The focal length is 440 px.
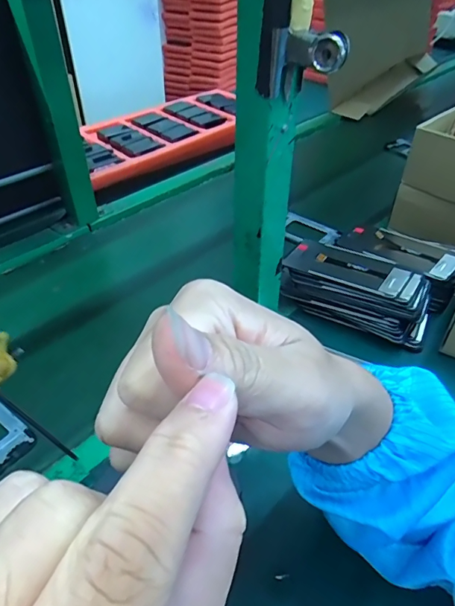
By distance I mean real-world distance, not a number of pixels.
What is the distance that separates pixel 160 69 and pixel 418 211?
1716mm

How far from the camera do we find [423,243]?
0.624 meters

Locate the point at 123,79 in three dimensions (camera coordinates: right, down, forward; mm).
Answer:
(-443, -954, 1882)

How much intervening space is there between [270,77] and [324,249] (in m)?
0.285

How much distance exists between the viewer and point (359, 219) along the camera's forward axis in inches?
42.46

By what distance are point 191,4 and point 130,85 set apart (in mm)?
594

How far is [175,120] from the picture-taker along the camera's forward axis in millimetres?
1009

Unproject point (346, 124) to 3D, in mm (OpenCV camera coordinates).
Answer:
(333, -499, 1236)

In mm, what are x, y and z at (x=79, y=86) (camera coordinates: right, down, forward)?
(-617, -903, 1842)

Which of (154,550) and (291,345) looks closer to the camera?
(154,550)

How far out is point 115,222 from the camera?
2.639 ft

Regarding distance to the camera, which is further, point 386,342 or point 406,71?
point 406,71

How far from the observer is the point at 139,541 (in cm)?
8.1

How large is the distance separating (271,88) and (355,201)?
0.743 meters

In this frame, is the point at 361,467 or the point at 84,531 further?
the point at 361,467

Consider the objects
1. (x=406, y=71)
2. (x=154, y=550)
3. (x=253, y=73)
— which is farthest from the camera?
(x=406, y=71)

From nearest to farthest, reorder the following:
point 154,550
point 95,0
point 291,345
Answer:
point 154,550, point 291,345, point 95,0

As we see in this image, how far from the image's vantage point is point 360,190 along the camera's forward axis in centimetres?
103.1

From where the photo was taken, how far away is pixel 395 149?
1067 millimetres

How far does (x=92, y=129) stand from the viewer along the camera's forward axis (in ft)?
3.160

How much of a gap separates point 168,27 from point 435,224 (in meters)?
2.184

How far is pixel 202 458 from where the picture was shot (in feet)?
0.309
